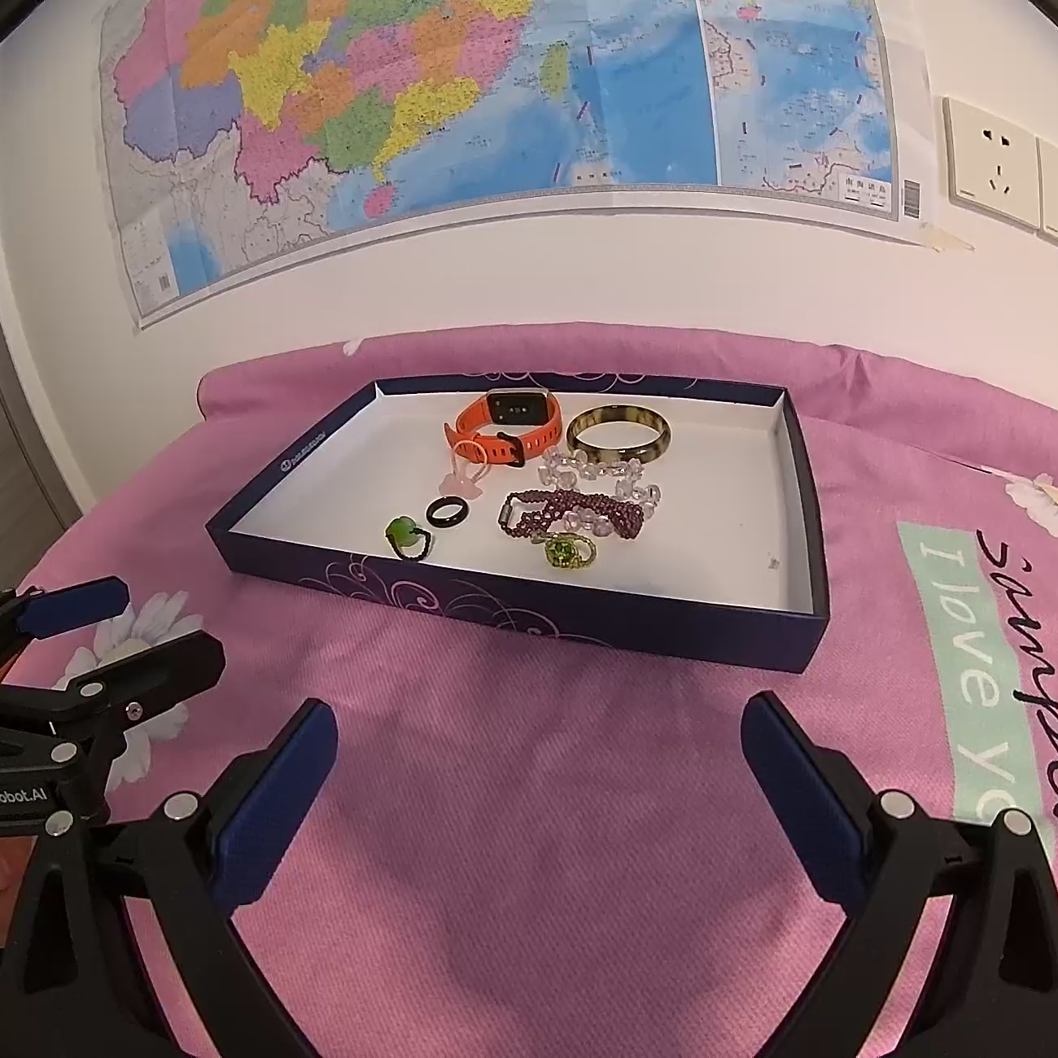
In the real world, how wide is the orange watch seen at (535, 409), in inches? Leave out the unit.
2.8
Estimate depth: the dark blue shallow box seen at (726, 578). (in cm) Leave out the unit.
20.2
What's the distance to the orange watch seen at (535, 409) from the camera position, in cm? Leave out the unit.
31.0
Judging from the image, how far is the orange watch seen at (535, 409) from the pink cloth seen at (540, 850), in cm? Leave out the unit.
25.6
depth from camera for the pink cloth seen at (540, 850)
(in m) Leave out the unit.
0.131
